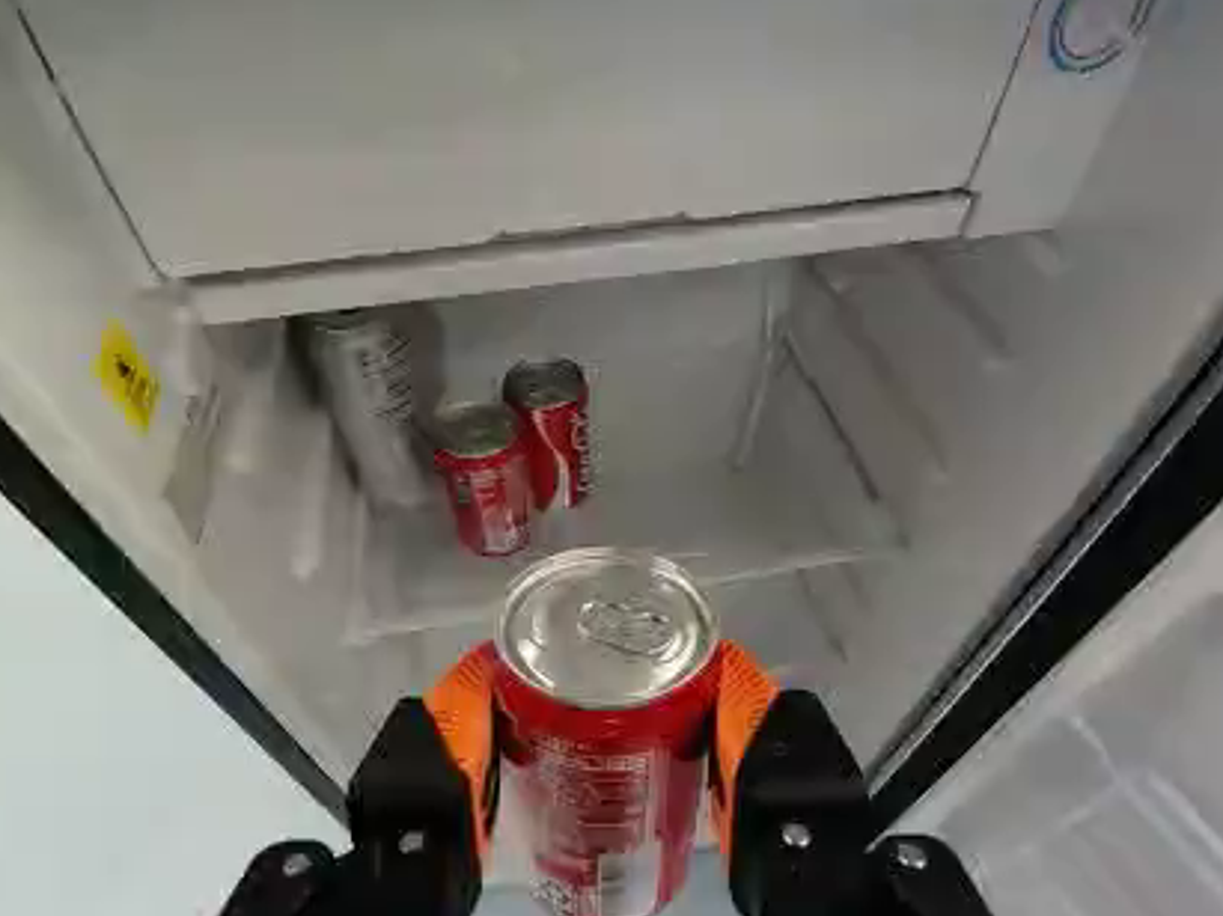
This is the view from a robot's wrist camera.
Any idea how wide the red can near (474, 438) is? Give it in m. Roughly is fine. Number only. 0.05
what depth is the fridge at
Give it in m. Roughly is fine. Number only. 0.32
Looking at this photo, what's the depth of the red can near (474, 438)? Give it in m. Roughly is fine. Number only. 0.44
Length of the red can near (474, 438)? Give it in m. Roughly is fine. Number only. 0.10
